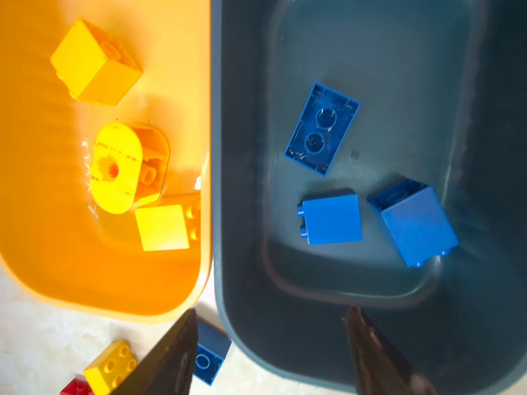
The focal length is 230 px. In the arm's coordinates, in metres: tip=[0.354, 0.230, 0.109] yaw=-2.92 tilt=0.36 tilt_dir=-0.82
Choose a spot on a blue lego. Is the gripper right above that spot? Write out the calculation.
Blue lego: at (330, 111)
Where the gripper would land: (290, 240)
Error right in the image ≈ 0.027 m
Error up in the image ≈ 0.090 m
Image right, in the arm's axes = (cos(yaw), sin(yaw)) = (cos(-2.92), sin(-2.92)) = (-0.976, -0.220)
Image up, in the arm's axes = (-sin(yaw), cos(yaw)) = (0.220, -0.976)
Move = error right × image right + error up × image up = 0.027 × (-0.976, -0.220) + 0.090 × (0.220, -0.976) = (-0.007, -0.094) m
New position = tip + move = (0.354, 0.230) + (-0.007, -0.094) = (0.347, 0.136) m
Length of the move = √((-0.007)² + (-0.094)²) = 0.094 m
Lined up (within 0.02 m)? 0.094 ≥ 0.02, so no
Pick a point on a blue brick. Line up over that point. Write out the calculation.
Blue brick: at (330, 214)
Where the gripper would land: (290, 240)
Error right in the image ≈ 0.029 m
Error up in the image ≈ 0.025 m
Image right, in the arm's axes = (cos(yaw), sin(yaw)) = (cos(-2.92), sin(-2.92)) = (-0.976, -0.220)
Image up, in the arm's axes = (-sin(yaw), cos(yaw)) = (0.220, -0.976)
Move = error right × image right + error up × image up = 0.029 × (-0.976, -0.220) + 0.025 × (0.220, -0.976) = (-0.023, -0.031) m
New position = tip + move = (0.354, 0.230) + (-0.023, -0.031) = (0.331, 0.199) m
Length of the move = √((-0.023)² + (-0.031)²) = 0.039 m
Already lined up (within 0.02 m)? 0.039 ≥ 0.02, so no
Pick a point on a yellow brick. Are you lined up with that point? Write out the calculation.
Yellow brick: at (98, 70)
Where the gripper would land: (290, 240)
Error right in the image ≈ -0.130 m
Error up in the image ≈ 0.118 m
Image right, in the arm's axes = (cos(yaw), sin(yaw)) = (cos(-2.92), sin(-2.92)) = (-0.976, -0.220)
Image up, in the arm's axes = (-sin(yaw), cos(yaw)) = (0.220, -0.976)
Move = error right × image right + error up × image up = -0.130 × (-0.976, -0.220) + 0.118 × (0.220, -0.976) = (0.153, -0.087) m
New position = tip + move = (0.354, 0.230) + (0.153, -0.087) = (0.507, 0.143) m
Length of the move = √(0.153² + (-0.087)²) = 0.176 m
Lined up (within 0.02 m)? 0.176 ≥ 0.02, so no
